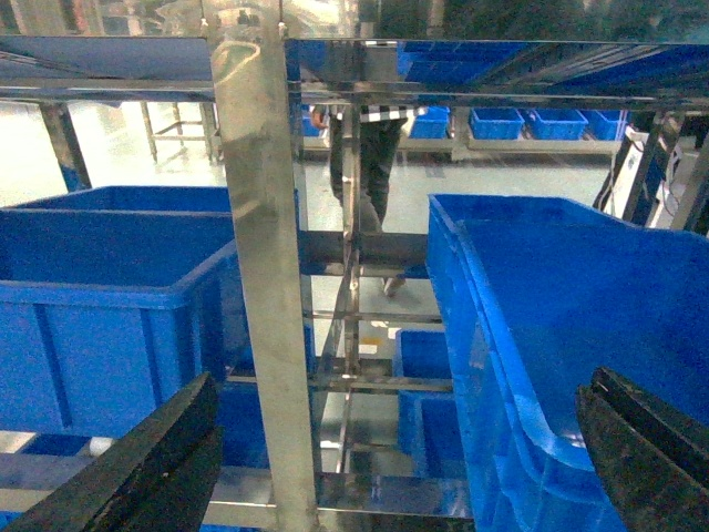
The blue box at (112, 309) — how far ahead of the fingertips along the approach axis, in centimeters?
approximately 26.1 cm
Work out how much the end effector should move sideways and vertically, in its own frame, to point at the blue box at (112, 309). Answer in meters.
left: 0.237 m, down: 0.162 m
